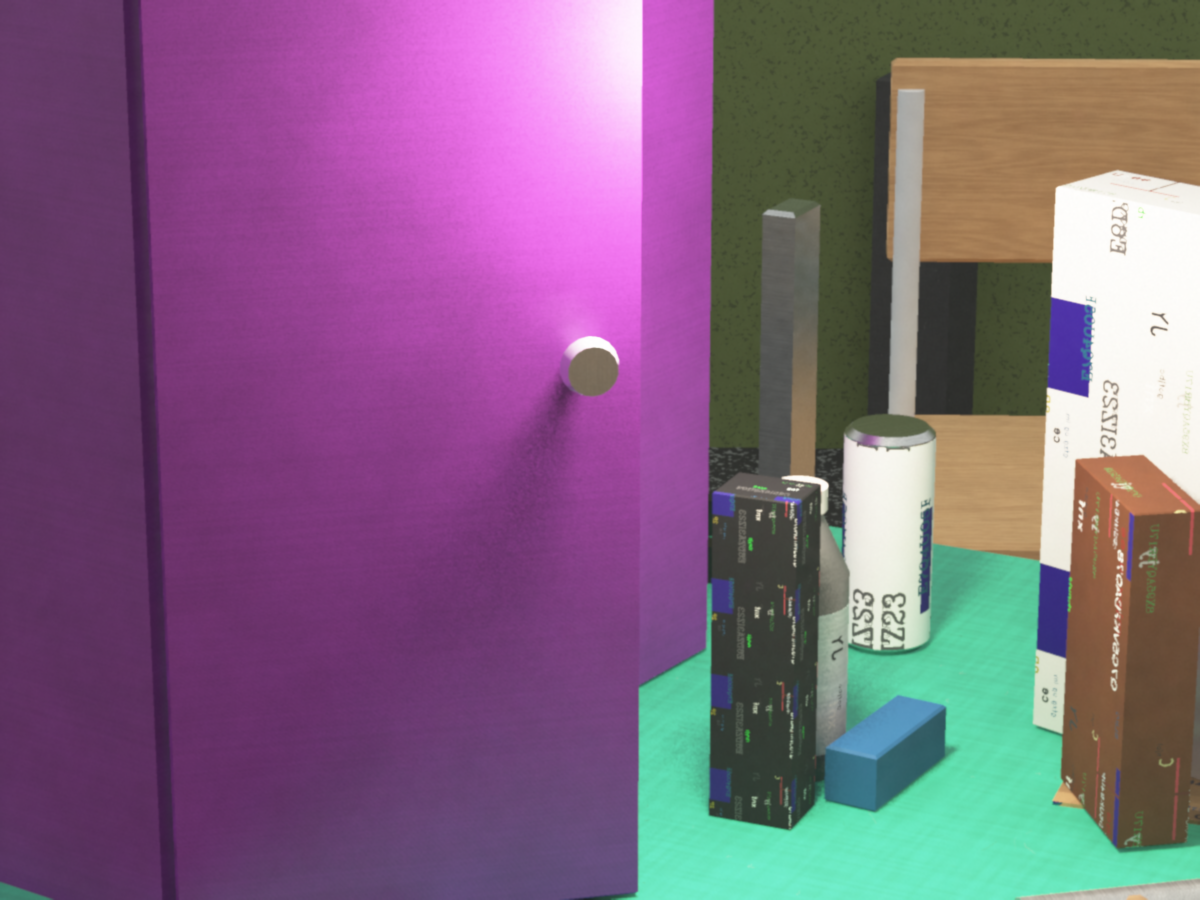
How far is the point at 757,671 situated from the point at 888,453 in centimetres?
25.3

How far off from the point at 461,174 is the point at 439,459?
0.136m

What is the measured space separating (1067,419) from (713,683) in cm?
24.5

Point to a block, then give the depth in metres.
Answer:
(885, 753), 1.754 metres

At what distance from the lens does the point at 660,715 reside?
188.2cm

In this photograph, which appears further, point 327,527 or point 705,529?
point 705,529

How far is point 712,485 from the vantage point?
484.3 centimetres

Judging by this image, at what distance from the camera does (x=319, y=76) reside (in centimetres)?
149.9

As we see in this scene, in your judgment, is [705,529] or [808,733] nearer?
[808,733]

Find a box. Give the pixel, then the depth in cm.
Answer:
(1131, 650), 167.5 cm

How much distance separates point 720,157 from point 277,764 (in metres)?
3.346

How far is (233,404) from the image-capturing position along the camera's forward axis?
60.47 inches

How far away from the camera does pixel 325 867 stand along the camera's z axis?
161.7 cm

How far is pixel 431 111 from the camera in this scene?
59.65 inches

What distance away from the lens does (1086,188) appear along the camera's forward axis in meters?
1.765

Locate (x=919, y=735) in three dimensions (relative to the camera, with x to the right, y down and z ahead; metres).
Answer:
(0.170, 0.152, 1.789)

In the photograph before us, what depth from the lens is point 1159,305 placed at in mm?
1738

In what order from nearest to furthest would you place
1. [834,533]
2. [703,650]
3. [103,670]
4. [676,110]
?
[103,670] < [676,110] < [703,650] < [834,533]

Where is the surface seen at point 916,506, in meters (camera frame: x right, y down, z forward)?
(0.183, 0.033, 1.940)
